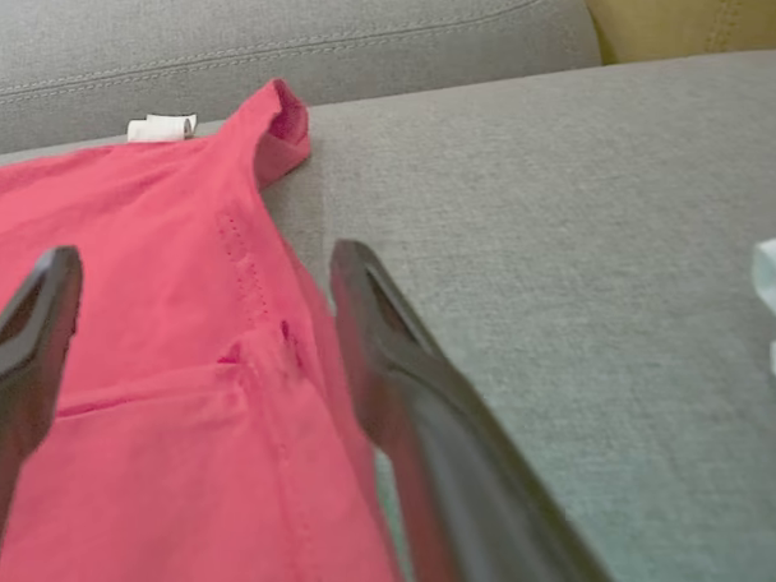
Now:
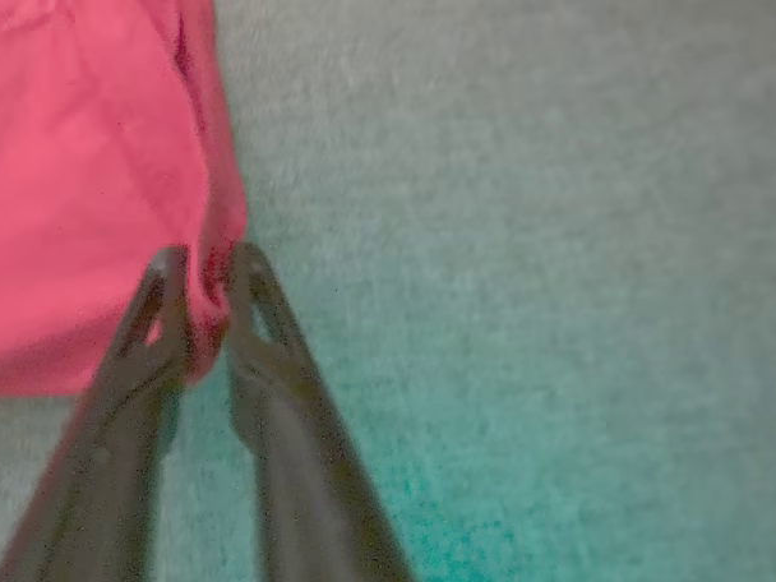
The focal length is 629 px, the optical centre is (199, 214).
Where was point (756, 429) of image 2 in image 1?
out of view
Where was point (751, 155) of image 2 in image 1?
out of view
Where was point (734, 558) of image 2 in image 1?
out of view
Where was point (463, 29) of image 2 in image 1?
out of view
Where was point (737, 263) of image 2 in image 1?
out of view
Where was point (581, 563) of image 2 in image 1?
out of view
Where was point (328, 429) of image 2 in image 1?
on the gripper
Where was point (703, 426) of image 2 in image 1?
out of view
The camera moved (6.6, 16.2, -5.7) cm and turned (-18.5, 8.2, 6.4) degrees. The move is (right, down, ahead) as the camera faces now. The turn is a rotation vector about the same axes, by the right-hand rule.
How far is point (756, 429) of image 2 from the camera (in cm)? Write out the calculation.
In image 1: out of view, so can't triangulate
Depth by eye ≈ 9.6 cm
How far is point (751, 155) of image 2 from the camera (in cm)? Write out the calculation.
In image 1: out of view, so can't triangulate
Depth by eye ≈ 11.3 cm
